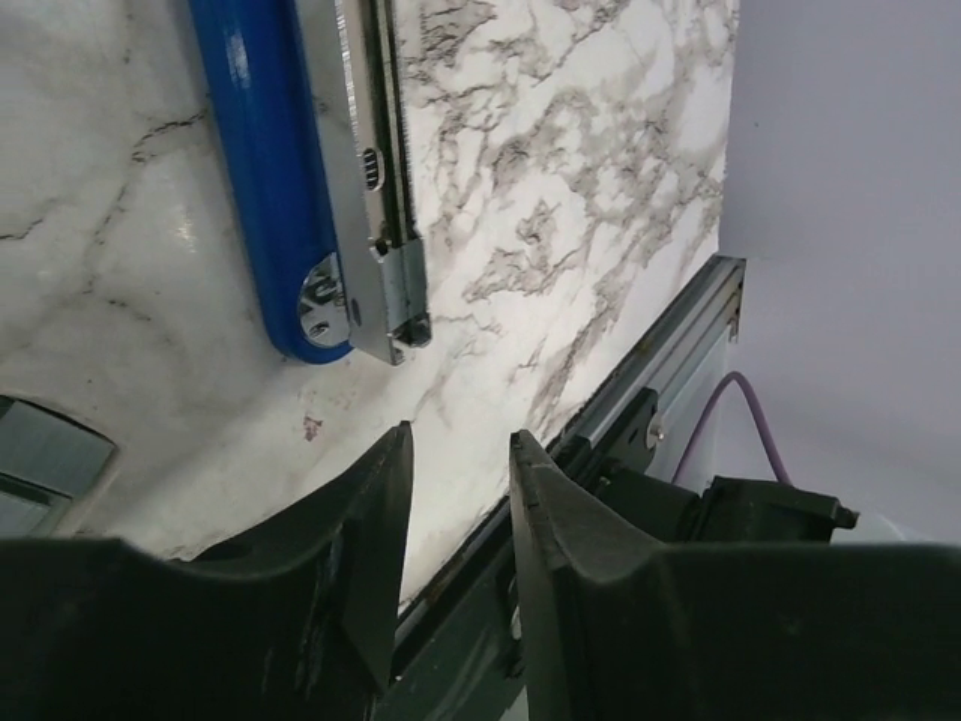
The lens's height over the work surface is fourteen centimetres.
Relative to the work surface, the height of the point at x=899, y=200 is twelve centimetres.
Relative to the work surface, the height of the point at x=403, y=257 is three centimetres.
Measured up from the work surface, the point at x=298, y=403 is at zero centimetres.
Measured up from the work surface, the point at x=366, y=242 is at three centimetres.
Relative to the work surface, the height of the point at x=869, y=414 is fourteen centimetres.
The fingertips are six centimetres off the work surface.
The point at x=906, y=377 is sixteen centimetres above the work surface.
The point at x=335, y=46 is three centimetres above the work surface.
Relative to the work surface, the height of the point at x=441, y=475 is zero centimetres.
